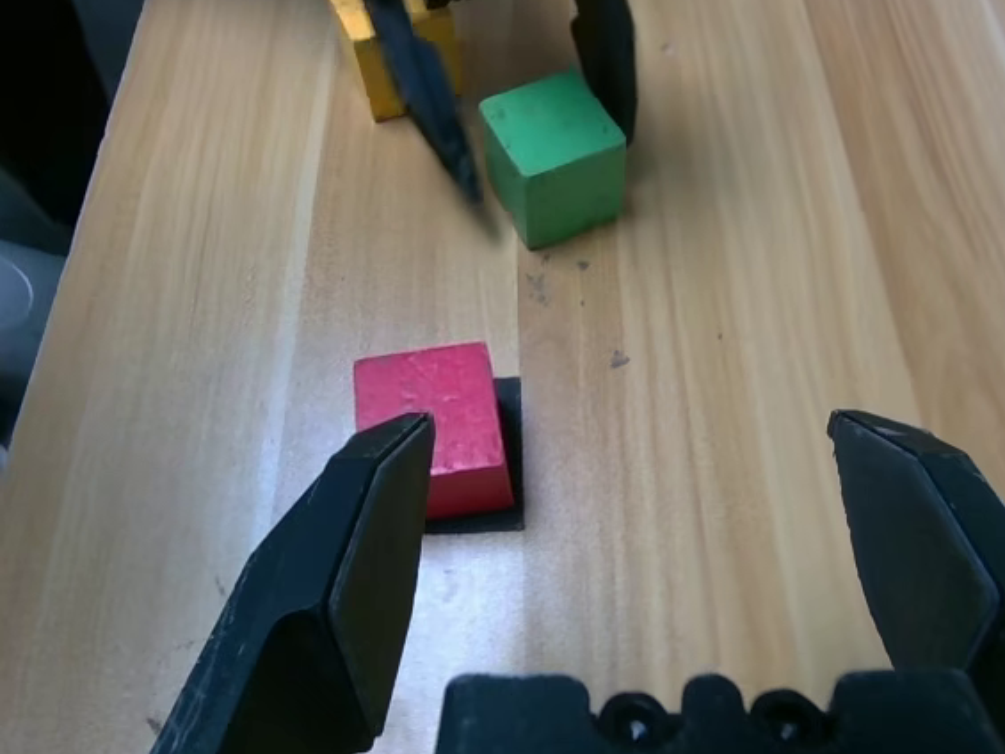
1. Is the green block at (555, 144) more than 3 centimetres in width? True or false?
true
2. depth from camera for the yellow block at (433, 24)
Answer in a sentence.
In this image, the depth of the yellow block at (433, 24) is roughly 27.6 centimetres.
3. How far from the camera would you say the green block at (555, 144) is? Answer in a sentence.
Seen from the camera, the green block at (555, 144) lies at a depth of 24.0 centimetres.
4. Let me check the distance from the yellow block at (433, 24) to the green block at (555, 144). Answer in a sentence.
The vector from the yellow block at (433, 24) to the green block at (555, 144) has a length of 8.7 centimetres.
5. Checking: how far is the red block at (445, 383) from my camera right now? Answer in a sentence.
The red block at (445, 383) lies at roughly 19.9 centimetres from the camera.
